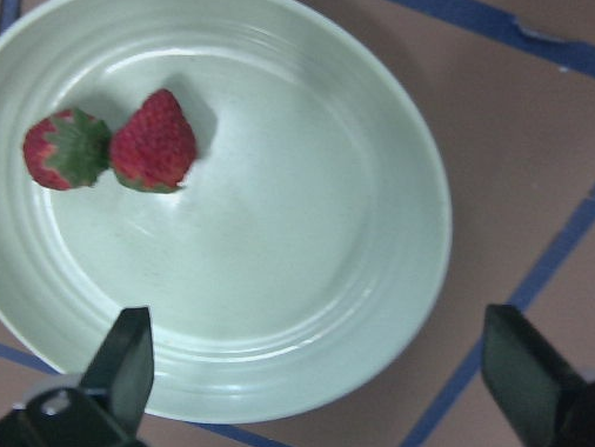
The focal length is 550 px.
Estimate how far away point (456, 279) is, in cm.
23.5
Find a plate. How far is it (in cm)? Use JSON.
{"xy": [286, 273], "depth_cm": 23.9}
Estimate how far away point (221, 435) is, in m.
0.30
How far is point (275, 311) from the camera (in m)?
0.25
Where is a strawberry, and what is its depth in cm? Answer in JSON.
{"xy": [153, 149], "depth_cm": 19.4}
